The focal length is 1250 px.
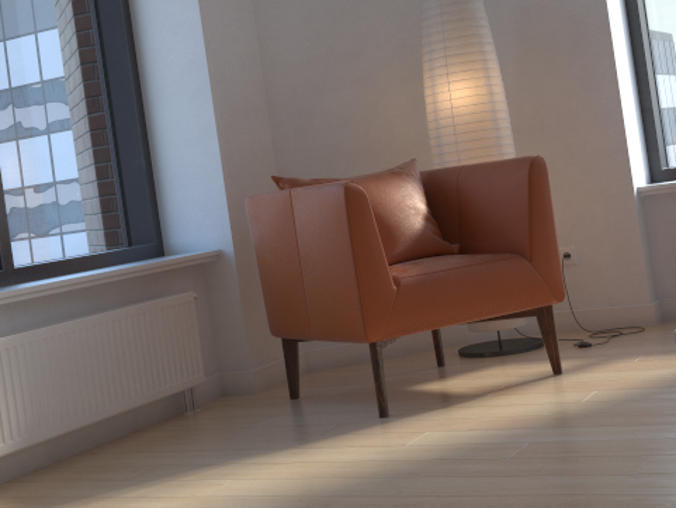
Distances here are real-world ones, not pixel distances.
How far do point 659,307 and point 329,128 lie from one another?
5.39ft

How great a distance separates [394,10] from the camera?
18.5 feet

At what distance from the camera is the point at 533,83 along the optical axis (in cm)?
564

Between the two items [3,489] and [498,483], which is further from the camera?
[3,489]

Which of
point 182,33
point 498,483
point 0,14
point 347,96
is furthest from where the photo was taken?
point 347,96

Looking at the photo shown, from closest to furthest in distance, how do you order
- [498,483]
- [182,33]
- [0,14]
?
[498,483] < [0,14] < [182,33]

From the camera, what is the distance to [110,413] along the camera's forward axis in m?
4.31

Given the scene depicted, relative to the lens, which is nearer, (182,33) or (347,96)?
(182,33)

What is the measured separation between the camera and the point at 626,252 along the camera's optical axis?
554 centimetres

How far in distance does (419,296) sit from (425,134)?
161cm

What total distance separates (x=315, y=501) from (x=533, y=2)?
3.12 meters

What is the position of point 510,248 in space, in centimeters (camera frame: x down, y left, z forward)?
(-2, -62, 457)

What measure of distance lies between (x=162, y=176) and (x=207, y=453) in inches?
62.2

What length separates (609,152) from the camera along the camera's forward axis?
552 cm

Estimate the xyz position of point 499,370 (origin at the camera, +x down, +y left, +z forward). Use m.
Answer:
(0.44, -0.61, 4.86)

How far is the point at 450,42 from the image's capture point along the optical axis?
520cm

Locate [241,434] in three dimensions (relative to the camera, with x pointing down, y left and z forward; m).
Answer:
(0.61, 0.33, 4.24)

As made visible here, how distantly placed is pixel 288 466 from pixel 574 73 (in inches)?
105

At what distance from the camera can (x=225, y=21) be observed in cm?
520

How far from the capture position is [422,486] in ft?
10.5

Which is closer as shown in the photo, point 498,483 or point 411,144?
point 498,483

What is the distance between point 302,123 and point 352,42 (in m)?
0.43

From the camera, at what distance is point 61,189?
4849 mm
